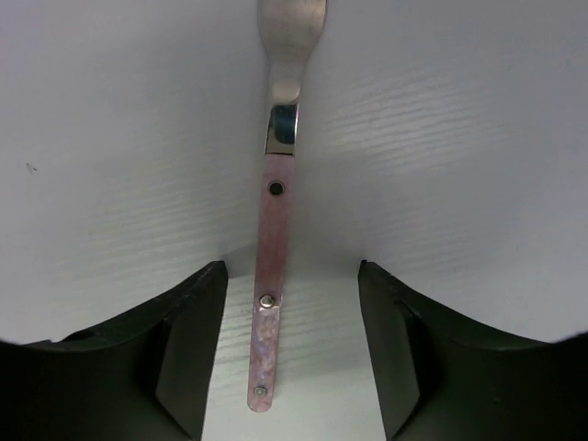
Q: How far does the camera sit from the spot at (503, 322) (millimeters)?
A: About 154 mm.
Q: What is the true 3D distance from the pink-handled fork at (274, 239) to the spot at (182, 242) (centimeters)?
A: About 3.8 cm.
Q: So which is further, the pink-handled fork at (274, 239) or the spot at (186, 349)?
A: The pink-handled fork at (274, 239).
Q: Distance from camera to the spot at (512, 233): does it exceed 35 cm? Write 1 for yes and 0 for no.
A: 0
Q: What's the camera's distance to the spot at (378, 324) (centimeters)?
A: About 11.1 cm.
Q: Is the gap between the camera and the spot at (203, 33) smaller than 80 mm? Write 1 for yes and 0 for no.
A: 0
